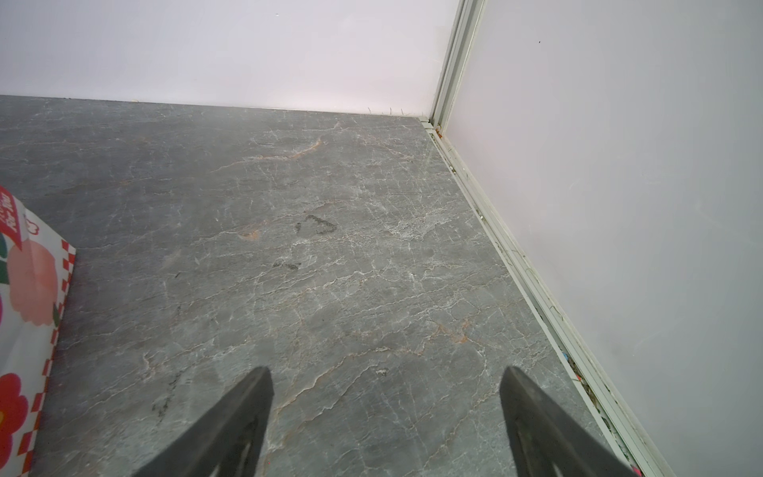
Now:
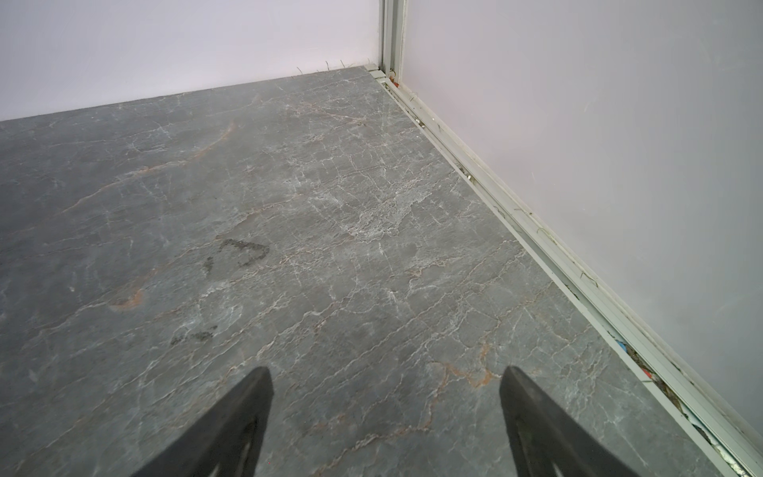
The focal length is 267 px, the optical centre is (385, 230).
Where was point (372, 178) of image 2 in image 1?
[411, 200]
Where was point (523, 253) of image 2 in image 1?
[508, 275]
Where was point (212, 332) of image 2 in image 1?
[298, 266]
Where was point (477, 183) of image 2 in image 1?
[487, 223]
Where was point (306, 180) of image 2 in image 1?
[365, 190]
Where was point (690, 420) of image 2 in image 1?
[601, 413]
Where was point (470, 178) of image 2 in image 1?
[482, 218]
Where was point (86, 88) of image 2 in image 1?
[226, 93]
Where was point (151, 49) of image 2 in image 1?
[275, 77]
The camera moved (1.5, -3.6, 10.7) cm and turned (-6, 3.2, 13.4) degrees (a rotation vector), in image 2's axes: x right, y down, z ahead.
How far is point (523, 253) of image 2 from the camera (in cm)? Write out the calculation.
In image 1: (508, 275)
Lens distortion: small
Corrected for the turn = (508, 275) rotated by (6, -3.2, -13.4) degrees = (493, 219)
Shift in y = 219 − 253 = -34 px
Pixels from centre = 219 − 230 = -11 px
Depth = (focal length × move down − pixels from centre × move ahead) ÷ shift = (267 × (-3.6) − (-11) × 10.7) ÷ (-34) = (-961.2 − (-117.7)) ÷ (-34) = -843.5 ÷ (-34) = 24.8 cm
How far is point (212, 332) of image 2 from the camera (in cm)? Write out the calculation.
In image 1: (298, 266)
Lens distortion: small
Corrected for the turn = (298, 266) rotated by (6, -3.2, -13.4) degrees = (290, 259)
Shift in x = 290 − 212 = 78 px
Pixels from centre = 290 − 385 = -95 px
Depth = (focal length × move right − pixels from centre × move ahead) ÷ shift = (267 × 1.5 − (-95) × 10.7) ÷ 78 = (400.5 − (-1016.5)) ÷ 78 = 1417 ÷ 78 = 18.2 cm
